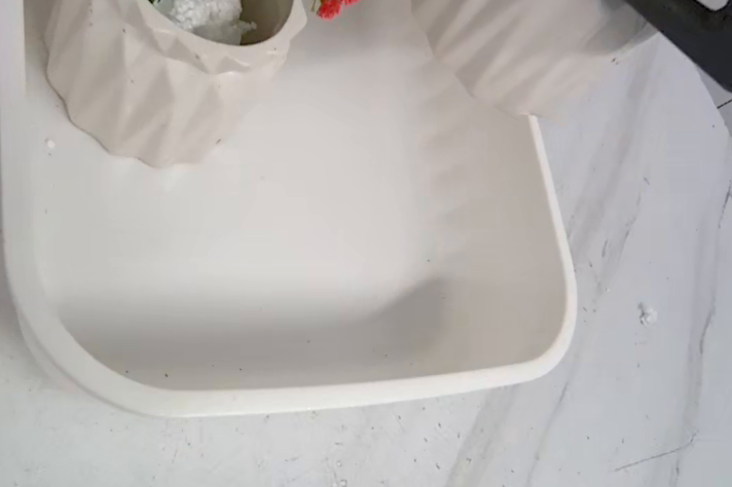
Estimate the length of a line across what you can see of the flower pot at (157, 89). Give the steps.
Physical span ≈ 9.3 cm
Edges: (47, 28), (278, 68)
Apparent span = √((278 − 47)² + (68 − 28)²) = 234 px
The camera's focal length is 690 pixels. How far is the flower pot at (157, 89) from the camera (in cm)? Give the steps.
Distance from the camera = focal length × physical span ÷ apparent span = 690 × 9.3 ÷ 234 = 27.4 cm
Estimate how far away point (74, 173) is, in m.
0.28
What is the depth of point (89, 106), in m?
0.28
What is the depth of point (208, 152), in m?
0.31
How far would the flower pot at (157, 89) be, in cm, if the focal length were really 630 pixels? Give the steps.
Distance from the camera = focal length × physical span ÷ apparent span = 630 × 9.3 ÷ 234 = 25.0 cm
